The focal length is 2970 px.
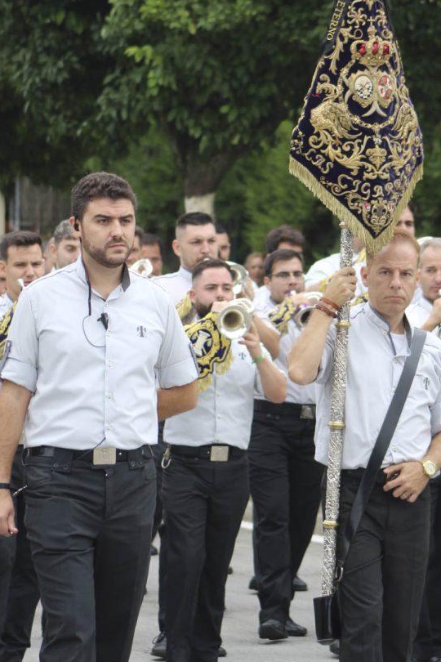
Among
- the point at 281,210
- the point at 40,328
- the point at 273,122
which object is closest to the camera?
the point at 40,328

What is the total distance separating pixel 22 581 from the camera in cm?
1453

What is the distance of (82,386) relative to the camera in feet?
33.4

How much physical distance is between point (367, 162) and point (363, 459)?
133 cm

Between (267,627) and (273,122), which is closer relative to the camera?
(267,627)

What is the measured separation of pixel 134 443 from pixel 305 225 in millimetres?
46370

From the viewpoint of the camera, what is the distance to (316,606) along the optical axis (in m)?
11.0

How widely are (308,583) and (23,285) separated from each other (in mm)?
6054

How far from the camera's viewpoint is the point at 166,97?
3487 cm

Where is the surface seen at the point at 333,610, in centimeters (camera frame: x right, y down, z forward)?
(42, 103, 1093)

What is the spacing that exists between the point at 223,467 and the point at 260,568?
8.02ft

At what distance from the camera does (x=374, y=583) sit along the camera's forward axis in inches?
432

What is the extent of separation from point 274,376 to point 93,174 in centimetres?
418

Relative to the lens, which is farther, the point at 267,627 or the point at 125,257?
the point at 267,627

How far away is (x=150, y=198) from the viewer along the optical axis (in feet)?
216

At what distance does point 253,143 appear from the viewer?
37.1 meters

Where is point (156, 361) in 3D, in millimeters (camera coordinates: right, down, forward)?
(-229, 110, 10633)

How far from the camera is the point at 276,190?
57522 millimetres

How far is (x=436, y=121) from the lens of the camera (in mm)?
38480

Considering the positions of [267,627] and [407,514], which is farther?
[267,627]

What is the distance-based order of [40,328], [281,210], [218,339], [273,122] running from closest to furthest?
[40,328] < [218,339] < [273,122] < [281,210]

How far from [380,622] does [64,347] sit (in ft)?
5.47

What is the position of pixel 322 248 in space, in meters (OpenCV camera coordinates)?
(1.93, -1.57, 56.33)
